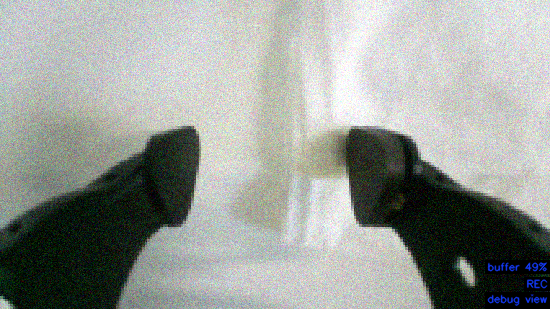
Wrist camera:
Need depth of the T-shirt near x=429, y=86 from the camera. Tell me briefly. Close to 12.2 cm.
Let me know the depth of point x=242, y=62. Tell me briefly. Looks like 14.3 cm.
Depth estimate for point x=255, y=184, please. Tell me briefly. It's roughly 15.7 cm from the lens.
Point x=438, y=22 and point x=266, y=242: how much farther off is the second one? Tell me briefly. Close to 4.8 cm.
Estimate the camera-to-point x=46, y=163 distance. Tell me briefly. Somewhere near 19.5 cm.
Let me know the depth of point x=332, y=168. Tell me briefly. The depth is 14.3 cm.
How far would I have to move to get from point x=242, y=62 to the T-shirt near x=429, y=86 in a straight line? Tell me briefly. The distance is about 10.6 cm.
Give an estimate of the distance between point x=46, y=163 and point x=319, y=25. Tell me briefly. Looks like 24.3 cm.
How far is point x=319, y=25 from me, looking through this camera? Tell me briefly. About 12.9 cm from the camera.
